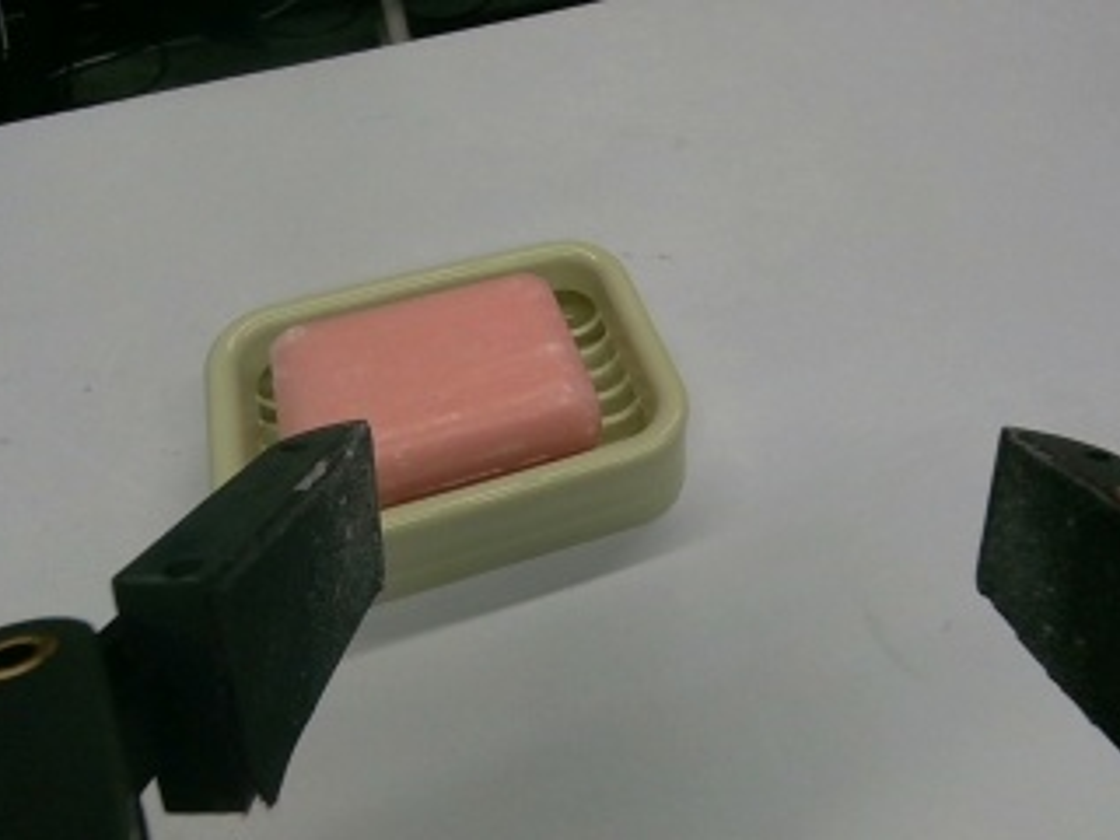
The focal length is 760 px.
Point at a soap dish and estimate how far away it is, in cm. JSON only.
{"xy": [551, 505], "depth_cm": 19.3}
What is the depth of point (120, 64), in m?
1.34
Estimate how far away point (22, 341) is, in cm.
25.2
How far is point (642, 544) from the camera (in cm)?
21.2
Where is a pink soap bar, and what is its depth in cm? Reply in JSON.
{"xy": [449, 365], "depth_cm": 18.9}
